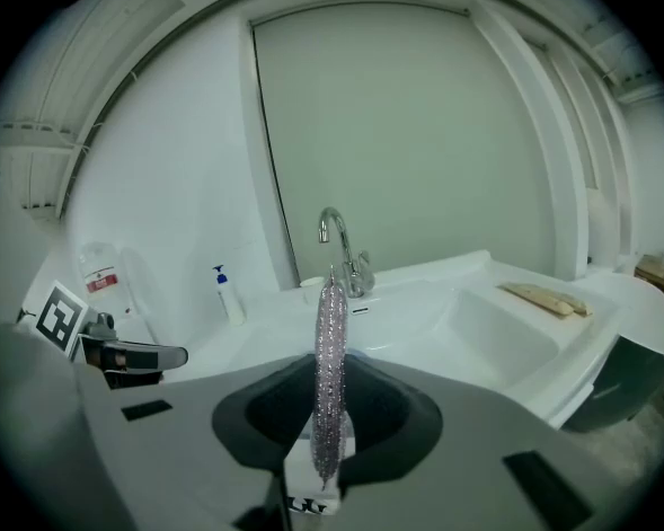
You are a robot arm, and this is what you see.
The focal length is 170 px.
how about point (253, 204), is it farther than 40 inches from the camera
no
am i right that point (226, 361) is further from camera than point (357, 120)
no
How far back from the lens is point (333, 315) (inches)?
approx. 4.1 inches
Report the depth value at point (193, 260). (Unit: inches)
approx. 23.2 inches
